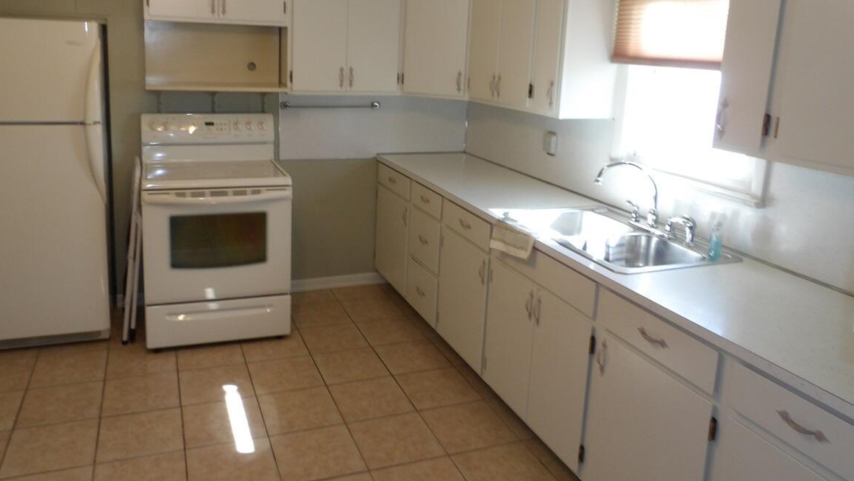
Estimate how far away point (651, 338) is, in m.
1.92
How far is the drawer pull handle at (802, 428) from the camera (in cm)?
138.2
